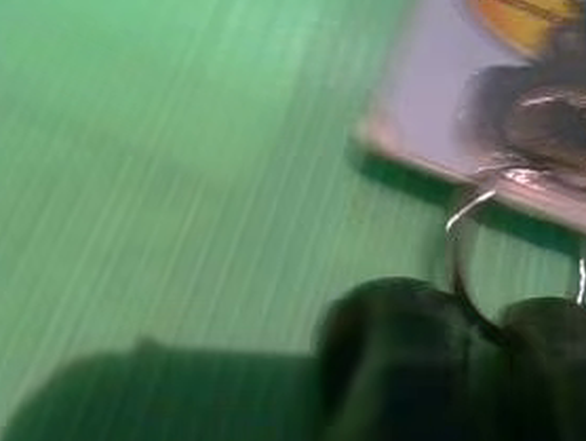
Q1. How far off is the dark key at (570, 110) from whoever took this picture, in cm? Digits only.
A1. 12.0

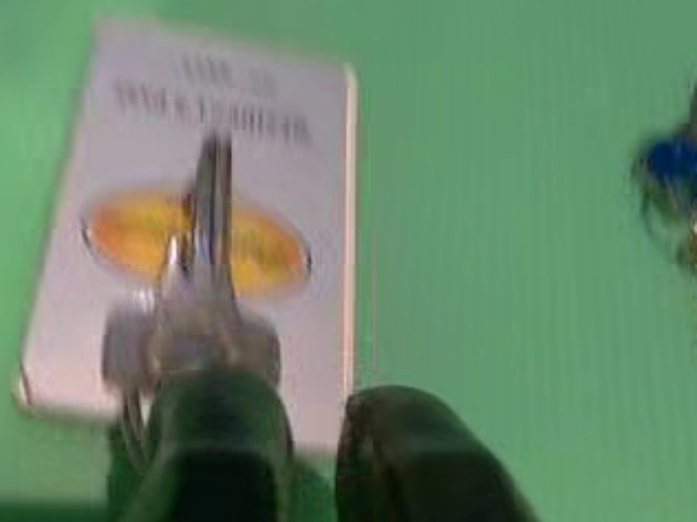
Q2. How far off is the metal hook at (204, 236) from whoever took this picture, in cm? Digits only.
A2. 14.5

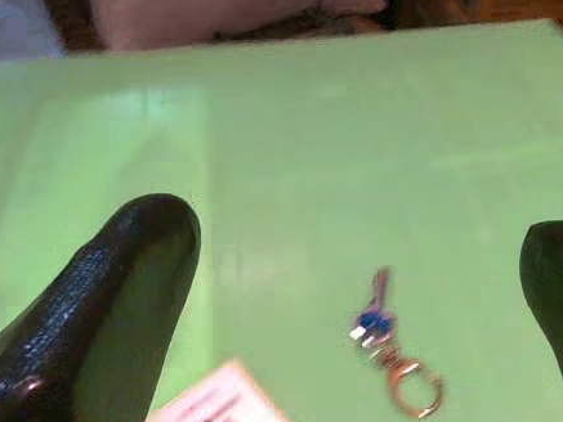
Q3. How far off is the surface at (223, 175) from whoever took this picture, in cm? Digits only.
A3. 35.0

